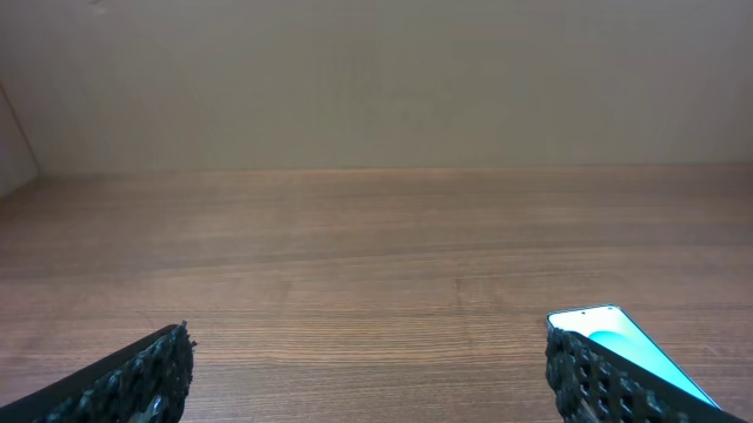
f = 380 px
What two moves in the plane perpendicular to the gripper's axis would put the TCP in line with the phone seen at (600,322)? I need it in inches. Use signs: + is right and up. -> (7.4, -6.0)
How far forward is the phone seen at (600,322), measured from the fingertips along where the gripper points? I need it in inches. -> 6.9
